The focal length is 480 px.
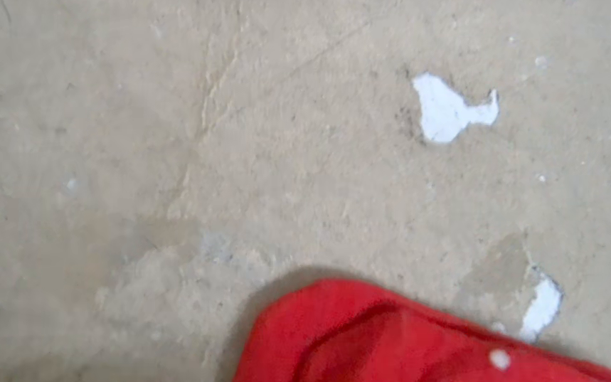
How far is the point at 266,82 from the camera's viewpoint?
0.136 meters

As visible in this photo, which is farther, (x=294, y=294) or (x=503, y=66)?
(x=503, y=66)

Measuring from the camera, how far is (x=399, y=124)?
0.479ft

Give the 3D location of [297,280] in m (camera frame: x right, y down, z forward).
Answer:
(-0.002, 0.021, 0.118)

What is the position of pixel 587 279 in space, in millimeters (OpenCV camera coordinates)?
(85, 26, 150)

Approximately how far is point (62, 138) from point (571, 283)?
146mm

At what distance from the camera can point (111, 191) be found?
0.362ft

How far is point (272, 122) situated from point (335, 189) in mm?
24

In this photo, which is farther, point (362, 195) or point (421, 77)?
point (421, 77)

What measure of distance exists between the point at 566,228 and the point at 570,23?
73mm

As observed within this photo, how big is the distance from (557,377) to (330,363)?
2.08 inches

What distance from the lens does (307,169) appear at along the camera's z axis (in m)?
0.130

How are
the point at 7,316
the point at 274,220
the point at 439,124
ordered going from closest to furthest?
the point at 7,316 < the point at 274,220 < the point at 439,124

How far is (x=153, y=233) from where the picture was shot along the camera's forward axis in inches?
4.35

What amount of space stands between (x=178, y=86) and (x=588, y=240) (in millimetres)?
130

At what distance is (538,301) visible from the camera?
0.463 feet

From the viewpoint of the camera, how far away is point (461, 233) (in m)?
0.140

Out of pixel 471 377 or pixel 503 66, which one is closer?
pixel 471 377

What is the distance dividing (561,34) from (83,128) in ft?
0.524

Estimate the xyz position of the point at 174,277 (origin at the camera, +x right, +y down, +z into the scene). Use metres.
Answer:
(-0.031, 0.019, 0.108)

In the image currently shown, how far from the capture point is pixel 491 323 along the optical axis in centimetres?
13.3

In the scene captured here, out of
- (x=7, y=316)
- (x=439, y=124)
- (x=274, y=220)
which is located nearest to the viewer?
(x=7, y=316)

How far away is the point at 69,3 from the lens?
0.124 m
